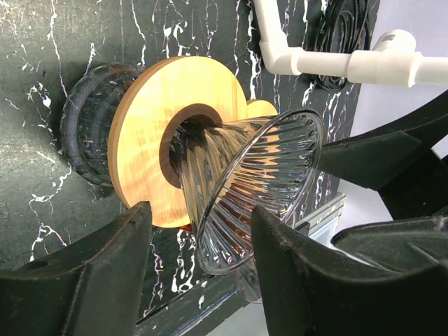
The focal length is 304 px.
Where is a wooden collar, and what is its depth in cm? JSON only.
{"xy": [152, 134], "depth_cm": 18.2}
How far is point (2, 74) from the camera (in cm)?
20.9
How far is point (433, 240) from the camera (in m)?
0.158
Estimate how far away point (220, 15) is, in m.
0.330
